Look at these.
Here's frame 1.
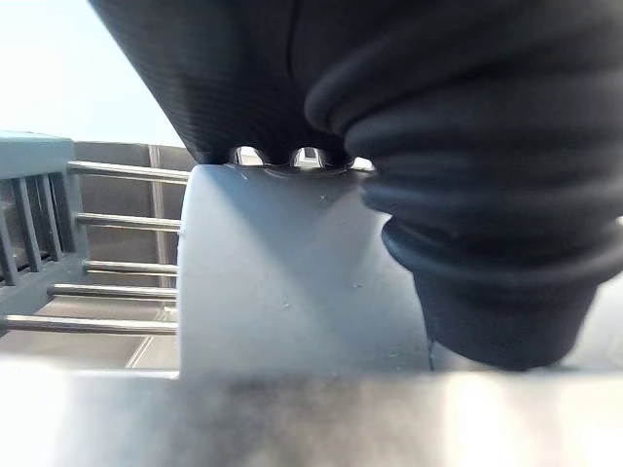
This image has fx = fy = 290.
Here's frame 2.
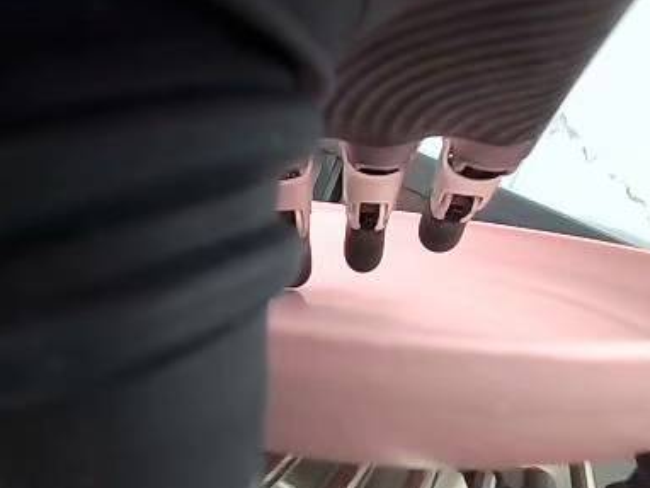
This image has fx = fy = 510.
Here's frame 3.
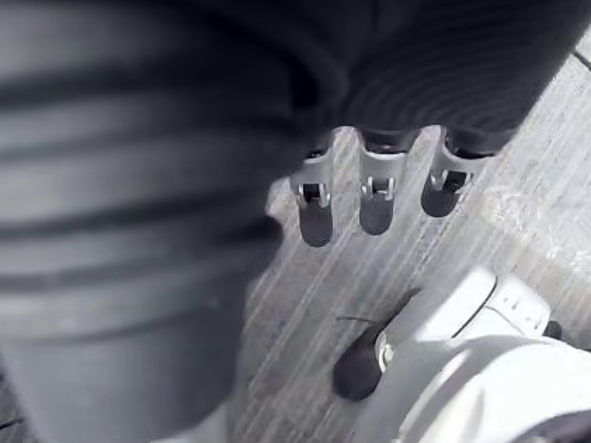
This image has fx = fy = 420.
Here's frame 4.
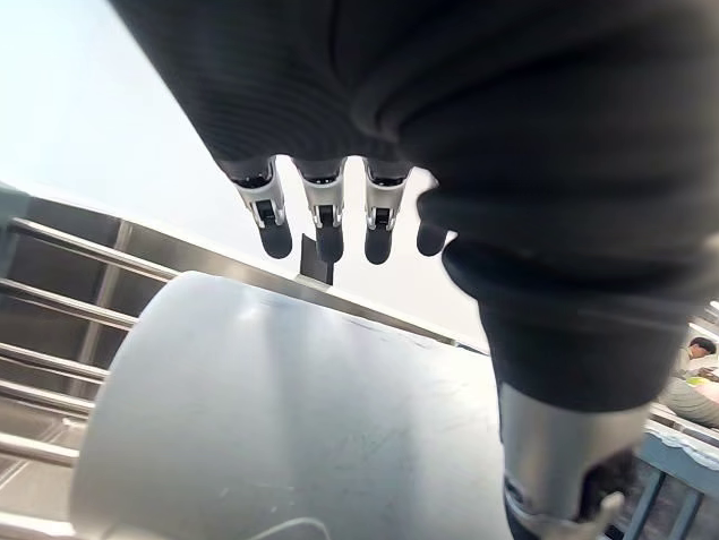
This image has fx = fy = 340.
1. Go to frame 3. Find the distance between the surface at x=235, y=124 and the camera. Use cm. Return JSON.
{"result_cm": 6}
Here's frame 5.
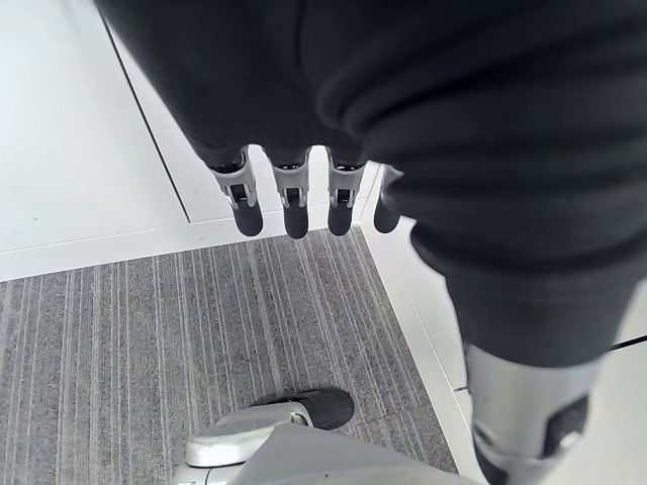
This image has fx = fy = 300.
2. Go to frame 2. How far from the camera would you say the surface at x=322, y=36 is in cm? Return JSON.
{"result_cm": 6}
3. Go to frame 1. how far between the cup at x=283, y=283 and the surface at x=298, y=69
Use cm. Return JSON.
{"result_cm": 5}
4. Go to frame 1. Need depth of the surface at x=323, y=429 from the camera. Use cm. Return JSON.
{"result_cm": 7}
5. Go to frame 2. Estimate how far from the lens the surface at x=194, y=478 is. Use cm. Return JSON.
{"result_cm": 5}
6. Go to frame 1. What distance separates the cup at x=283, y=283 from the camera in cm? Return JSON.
{"result_cm": 8}
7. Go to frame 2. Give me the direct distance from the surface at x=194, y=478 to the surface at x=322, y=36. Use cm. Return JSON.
{"result_cm": 5}
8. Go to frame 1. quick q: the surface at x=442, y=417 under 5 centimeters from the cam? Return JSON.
{"result": false}
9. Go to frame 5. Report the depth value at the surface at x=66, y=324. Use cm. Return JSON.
{"result_cm": 56}
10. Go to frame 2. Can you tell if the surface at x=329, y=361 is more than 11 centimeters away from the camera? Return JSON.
{"result": false}
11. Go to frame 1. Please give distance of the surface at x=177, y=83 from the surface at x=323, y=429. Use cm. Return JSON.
{"result_cm": 8}
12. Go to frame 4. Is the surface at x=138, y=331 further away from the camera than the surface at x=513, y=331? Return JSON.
{"result": true}
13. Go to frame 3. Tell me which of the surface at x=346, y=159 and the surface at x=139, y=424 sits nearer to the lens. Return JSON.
{"result": "surface at x=139, y=424"}
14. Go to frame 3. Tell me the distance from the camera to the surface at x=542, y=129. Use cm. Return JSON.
{"result_cm": 57}
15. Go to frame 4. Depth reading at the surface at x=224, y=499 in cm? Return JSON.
{"result_cm": 7}
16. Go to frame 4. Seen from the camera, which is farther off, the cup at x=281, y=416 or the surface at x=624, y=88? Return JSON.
{"result": "cup at x=281, y=416"}
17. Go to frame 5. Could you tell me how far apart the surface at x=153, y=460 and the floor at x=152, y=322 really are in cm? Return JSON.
{"result_cm": 22}
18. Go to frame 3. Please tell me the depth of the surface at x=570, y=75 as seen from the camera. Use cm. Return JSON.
{"result_cm": 56}
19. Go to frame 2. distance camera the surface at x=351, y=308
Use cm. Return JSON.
{"result_cm": 19}
